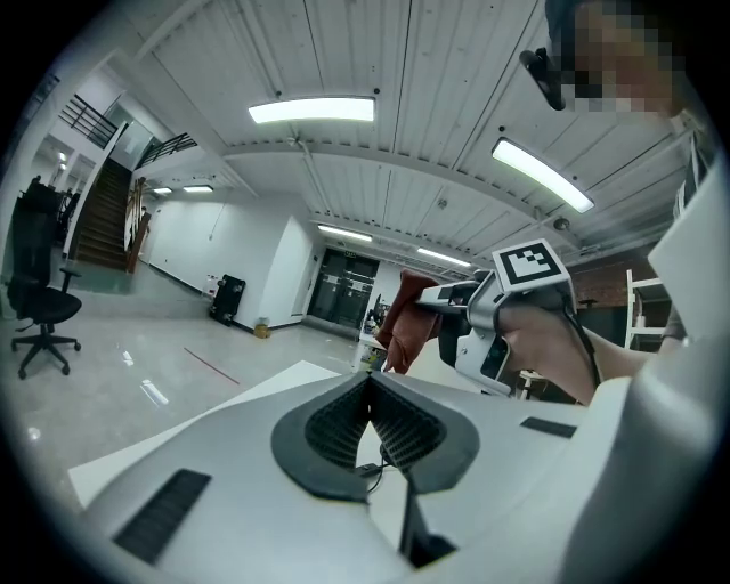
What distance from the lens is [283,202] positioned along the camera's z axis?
3033mm

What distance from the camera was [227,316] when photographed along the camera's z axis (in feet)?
8.581

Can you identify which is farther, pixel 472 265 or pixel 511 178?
pixel 472 265

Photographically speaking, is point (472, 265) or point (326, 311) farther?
point (326, 311)

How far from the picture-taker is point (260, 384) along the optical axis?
45.4 cm

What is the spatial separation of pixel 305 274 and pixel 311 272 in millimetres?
193

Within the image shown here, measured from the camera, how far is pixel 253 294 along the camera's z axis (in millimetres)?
2840

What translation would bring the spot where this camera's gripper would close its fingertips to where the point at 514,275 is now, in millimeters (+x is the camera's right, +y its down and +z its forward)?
(135, -68, 25)

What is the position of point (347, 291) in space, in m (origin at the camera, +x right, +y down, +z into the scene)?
(-0.477, 0.020, 4.382)

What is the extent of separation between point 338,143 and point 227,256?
2.934 m

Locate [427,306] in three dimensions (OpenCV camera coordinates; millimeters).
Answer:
(86, 22, 234)

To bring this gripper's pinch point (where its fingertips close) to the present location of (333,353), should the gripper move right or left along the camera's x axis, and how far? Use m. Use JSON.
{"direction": "left", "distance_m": 0.642}

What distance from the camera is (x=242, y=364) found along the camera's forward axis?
1.739 meters

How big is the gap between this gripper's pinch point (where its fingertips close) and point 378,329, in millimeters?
2033

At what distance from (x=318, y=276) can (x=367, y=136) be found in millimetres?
3414

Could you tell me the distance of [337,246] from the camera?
14.404 ft

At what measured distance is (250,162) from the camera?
2.185 meters

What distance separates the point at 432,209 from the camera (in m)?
2.573

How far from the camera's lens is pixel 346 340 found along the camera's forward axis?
4.258 meters

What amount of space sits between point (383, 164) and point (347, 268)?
292.5 cm

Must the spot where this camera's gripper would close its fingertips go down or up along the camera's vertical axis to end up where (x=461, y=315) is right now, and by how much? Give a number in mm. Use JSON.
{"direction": "up", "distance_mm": 23}

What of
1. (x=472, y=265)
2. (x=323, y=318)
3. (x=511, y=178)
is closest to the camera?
(x=511, y=178)

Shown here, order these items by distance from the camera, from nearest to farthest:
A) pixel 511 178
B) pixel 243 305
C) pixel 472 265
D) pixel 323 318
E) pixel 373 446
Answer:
pixel 373 446
pixel 511 178
pixel 243 305
pixel 472 265
pixel 323 318

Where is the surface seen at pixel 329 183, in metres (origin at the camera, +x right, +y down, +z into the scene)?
(-0.616, -1.802, 2.574)

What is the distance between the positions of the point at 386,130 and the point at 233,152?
2.293 metres

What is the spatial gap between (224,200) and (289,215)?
187.1 centimetres

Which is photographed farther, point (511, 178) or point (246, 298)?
point (246, 298)
